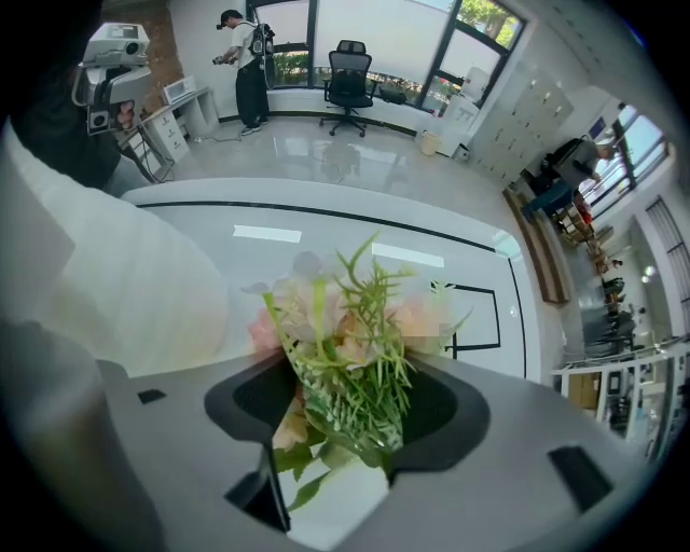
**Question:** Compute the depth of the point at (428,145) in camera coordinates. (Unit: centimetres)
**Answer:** Measured from the camera, the point at (428,145) is 168.0 centimetres away.

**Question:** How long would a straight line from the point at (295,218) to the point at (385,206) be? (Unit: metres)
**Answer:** Measured in 3D, the distance from the point at (295,218) to the point at (385,206) is 0.109 metres.

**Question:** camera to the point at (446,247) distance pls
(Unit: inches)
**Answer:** The camera is separated from the point at (446,247) by 7.1 inches.

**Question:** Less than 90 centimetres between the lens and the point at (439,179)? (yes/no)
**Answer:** No

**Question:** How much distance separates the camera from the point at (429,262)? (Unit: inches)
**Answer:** The point at (429,262) lies at roughly 6.7 inches from the camera.

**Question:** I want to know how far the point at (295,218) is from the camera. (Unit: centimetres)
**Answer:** Seen from the camera, the point at (295,218) lies at a depth of 17.3 centimetres.

